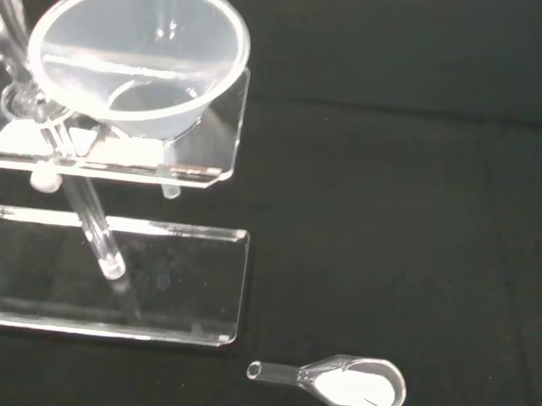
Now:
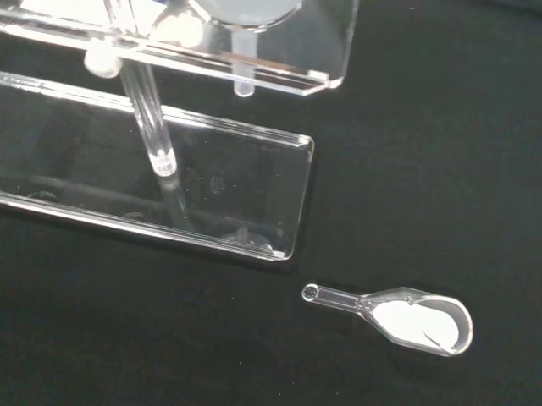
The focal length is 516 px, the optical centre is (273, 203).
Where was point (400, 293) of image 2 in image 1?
[336, 361]
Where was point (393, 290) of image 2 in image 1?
[330, 358]
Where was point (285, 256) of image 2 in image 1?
[230, 339]
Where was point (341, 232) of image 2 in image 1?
[280, 312]
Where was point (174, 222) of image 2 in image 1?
[126, 320]
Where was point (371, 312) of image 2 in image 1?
[312, 383]
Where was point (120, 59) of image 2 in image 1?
[60, 175]
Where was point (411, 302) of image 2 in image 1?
[344, 368]
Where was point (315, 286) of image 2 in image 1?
[258, 363]
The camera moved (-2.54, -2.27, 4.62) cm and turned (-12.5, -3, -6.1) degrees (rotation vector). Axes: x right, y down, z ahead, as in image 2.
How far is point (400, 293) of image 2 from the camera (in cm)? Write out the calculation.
Match in image 1: (336, 361)
Lens distortion: small
With the camera's turn undone = (336, 361) rotated by (12.5, 3, 6.1) degrees = (350, 252)
Shift in x = 350 - 400 = -50 px
Pixels from centre = 350 - 273 = 77 px
Depth = (focal length × move right - pixels from centre × move ahead) / shift = (516 × (-2.54) - 77 × 4.62) / (-50) = (-1310.64 - 355.74) / (-50) = -1666.38 / (-50) = 33.3 cm
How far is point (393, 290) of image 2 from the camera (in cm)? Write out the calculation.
Match in image 1: (330, 358)
Lens distortion: small
With the camera's turn undone = (330, 358) rotated by (12.5, 3, 6.1) degrees = (344, 248)
Shift in x = 344 - 393 = -49 px
Pixels from centre = 344 - 273 = 71 px
Depth = (focal length × move right - pixels from centre × move ahead) / shift = (516 × (-2.54) - 71 × 4.62) / (-49) = (-1310.64 - 328.02) / (-49) = -1638.66 / (-49) = 33.4 cm
